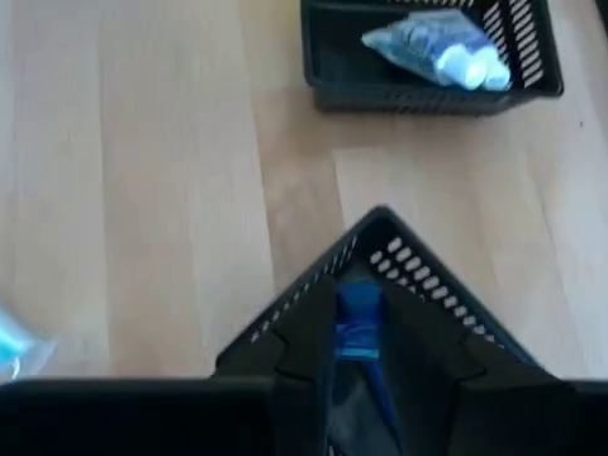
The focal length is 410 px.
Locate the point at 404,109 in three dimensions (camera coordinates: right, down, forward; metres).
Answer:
(0.066, -0.077, 0.265)

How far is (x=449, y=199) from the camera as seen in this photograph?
0.886 ft

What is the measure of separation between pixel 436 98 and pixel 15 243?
0.25 meters

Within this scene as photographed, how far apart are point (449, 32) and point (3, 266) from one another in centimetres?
29.4

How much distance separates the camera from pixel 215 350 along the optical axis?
0.756ft

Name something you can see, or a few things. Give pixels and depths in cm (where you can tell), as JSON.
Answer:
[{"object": "slim blue stick", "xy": [357, 310], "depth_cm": 9.3}, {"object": "black slotted basket", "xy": [424, 274]}]

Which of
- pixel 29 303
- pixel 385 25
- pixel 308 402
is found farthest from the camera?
pixel 385 25

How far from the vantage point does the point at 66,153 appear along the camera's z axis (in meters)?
0.24

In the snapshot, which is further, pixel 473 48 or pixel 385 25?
pixel 385 25

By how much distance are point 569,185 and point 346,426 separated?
0.740ft

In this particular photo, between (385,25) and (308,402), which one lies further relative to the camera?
(385,25)

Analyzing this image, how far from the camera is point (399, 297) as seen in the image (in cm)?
9.2

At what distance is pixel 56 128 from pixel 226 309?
148mm

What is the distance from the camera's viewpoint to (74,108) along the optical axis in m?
0.25

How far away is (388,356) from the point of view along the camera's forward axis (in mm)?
95

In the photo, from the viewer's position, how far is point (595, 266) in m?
0.27

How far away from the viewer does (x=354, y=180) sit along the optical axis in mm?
264

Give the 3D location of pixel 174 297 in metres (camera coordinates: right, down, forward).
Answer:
(-0.073, 0.039, 0.234)
